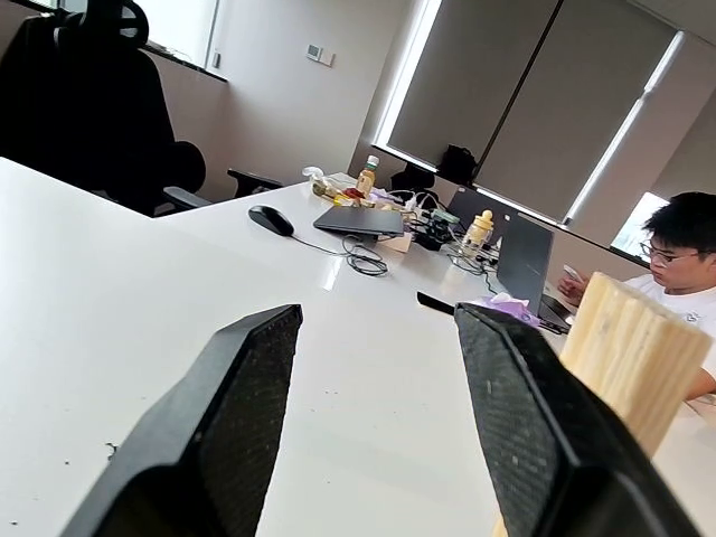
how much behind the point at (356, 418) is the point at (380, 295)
30.0 cm
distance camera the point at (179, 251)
48.3 cm
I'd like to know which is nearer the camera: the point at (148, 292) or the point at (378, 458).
the point at (378, 458)
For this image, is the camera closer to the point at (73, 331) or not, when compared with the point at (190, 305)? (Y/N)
Y
